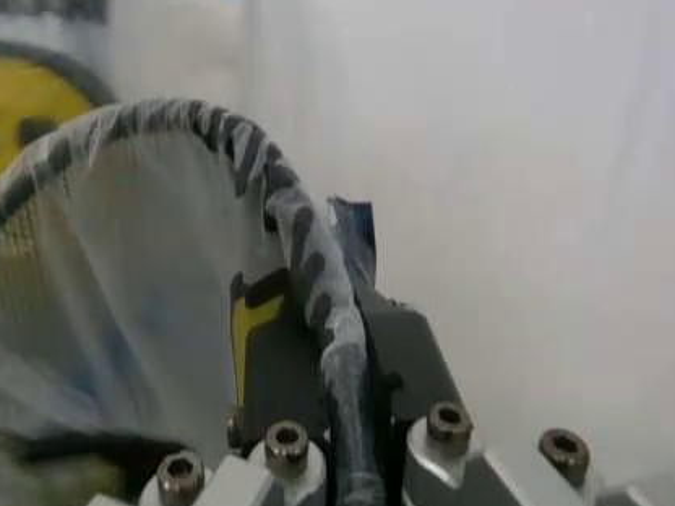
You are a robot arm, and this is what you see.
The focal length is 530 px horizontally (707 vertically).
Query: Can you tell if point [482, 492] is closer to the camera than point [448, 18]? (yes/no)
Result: yes
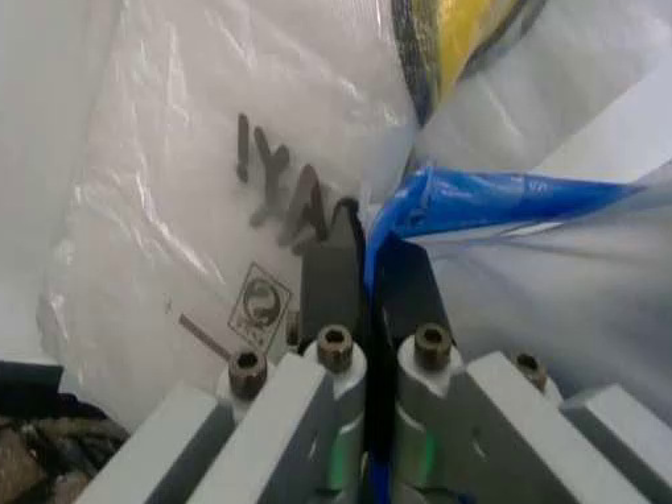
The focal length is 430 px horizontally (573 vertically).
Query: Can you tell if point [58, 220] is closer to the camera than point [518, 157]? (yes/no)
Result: yes
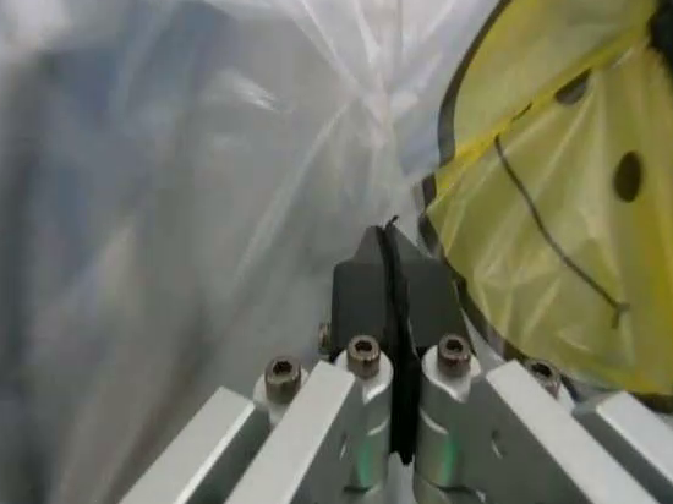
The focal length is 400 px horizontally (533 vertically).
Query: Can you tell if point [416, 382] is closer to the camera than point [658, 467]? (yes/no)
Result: no
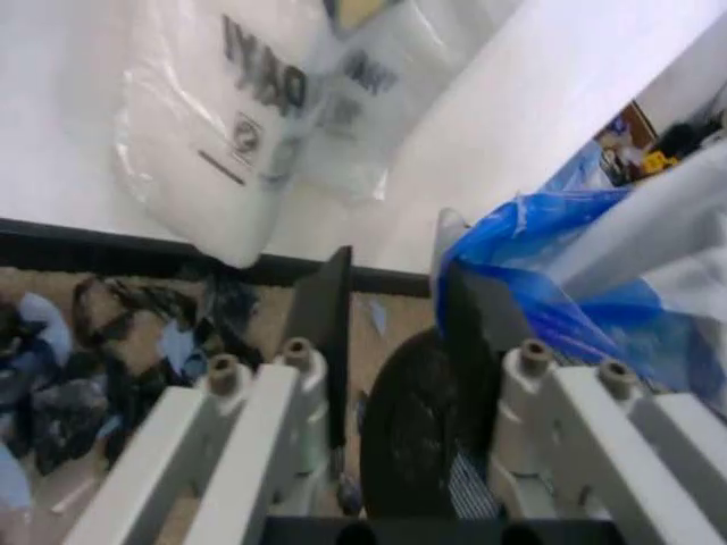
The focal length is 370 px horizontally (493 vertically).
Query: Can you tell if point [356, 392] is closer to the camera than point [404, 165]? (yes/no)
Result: no
